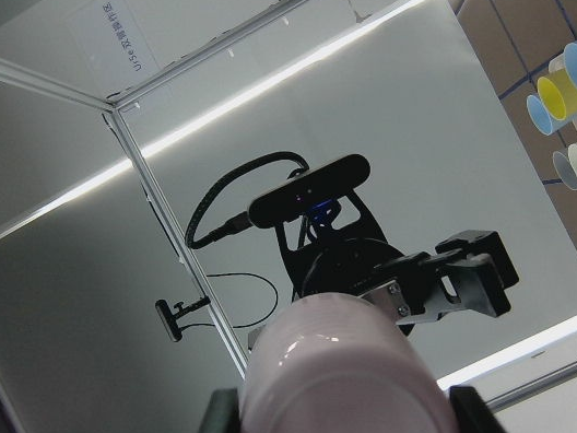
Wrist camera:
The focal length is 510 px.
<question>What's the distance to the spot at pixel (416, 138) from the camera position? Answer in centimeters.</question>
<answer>249.1 centimeters.</answer>
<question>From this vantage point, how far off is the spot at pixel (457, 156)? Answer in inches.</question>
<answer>97.0 inches.</answer>
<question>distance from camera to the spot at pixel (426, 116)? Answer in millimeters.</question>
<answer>2477 millimeters.</answer>
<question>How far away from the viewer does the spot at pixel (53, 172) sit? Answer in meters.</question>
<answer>2.766 meters.</answer>
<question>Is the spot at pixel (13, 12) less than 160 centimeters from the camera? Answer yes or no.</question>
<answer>No.</answer>
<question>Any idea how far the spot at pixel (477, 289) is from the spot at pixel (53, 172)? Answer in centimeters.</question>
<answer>289.5 centimeters.</answer>
